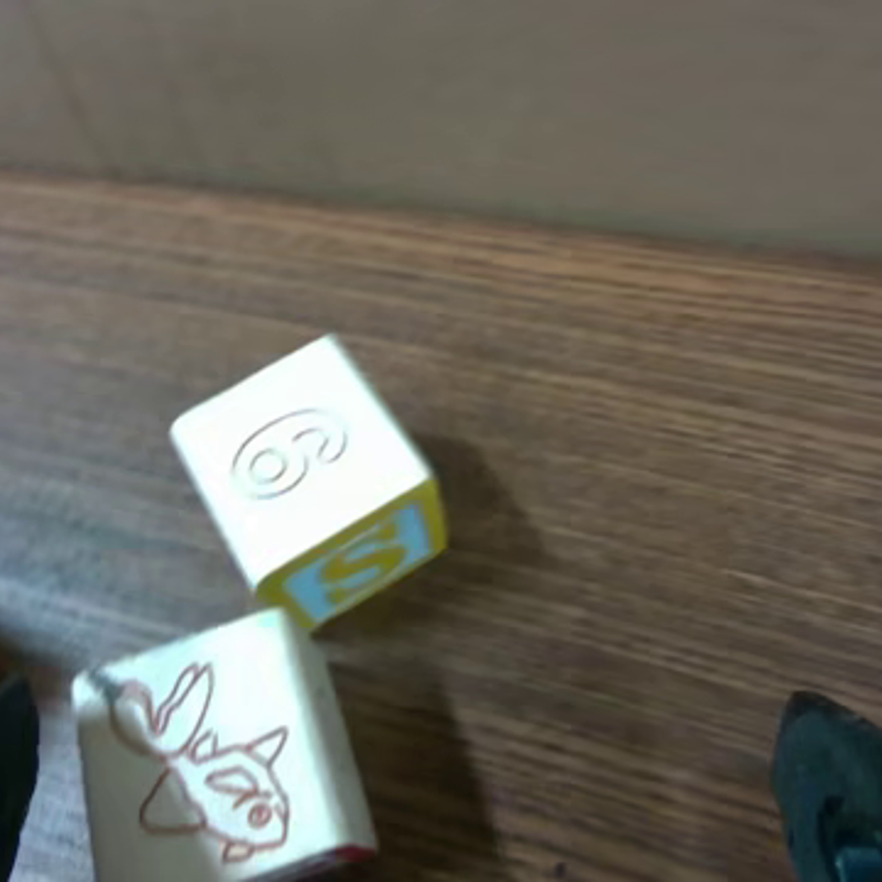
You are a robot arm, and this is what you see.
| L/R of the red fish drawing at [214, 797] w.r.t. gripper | Left. |
